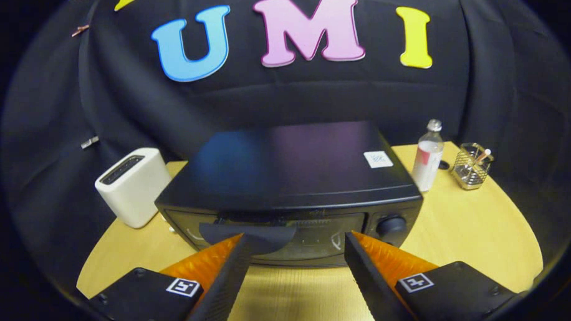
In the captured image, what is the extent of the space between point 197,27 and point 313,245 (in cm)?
81.4

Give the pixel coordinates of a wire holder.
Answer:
(470, 167)

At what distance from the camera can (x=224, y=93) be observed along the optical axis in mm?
676

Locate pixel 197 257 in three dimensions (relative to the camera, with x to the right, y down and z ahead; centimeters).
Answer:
(-5.5, 6.8, 10.4)

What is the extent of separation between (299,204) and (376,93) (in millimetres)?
669

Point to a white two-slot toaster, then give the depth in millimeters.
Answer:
(133, 185), 387 millimeters

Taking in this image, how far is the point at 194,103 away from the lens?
0.690 m

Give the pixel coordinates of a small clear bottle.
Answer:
(428, 156)

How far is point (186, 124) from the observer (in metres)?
0.718

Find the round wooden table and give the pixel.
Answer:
[469, 228]

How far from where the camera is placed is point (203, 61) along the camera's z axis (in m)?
0.606

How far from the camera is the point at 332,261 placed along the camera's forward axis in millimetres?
270

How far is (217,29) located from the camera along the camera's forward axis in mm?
546

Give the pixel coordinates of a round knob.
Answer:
(390, 225)

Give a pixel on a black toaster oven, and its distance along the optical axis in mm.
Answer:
(294, 172), 254 mm

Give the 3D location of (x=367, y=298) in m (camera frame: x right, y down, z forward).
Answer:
(0.043, 0.087, 0.080)

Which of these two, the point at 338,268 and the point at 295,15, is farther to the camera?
the point at 295,15

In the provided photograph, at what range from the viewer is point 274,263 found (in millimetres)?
296

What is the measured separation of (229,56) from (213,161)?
518mm

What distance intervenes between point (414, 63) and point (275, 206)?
2.683ft

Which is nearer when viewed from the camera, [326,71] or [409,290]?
[409,290]

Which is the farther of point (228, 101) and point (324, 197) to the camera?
point (228, 101)

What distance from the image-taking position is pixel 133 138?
0.700 meters
